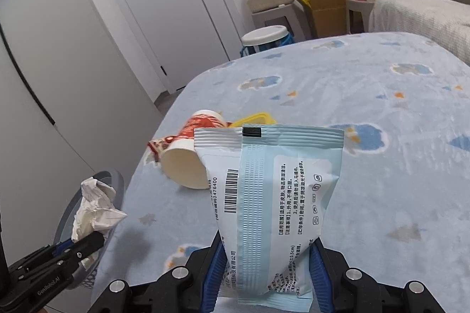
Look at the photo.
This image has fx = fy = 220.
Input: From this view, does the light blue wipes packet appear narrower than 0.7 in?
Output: no
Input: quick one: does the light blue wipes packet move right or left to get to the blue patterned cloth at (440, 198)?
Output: right
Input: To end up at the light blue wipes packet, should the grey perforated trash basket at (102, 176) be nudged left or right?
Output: right
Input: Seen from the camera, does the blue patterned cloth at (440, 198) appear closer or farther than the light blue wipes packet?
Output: farther
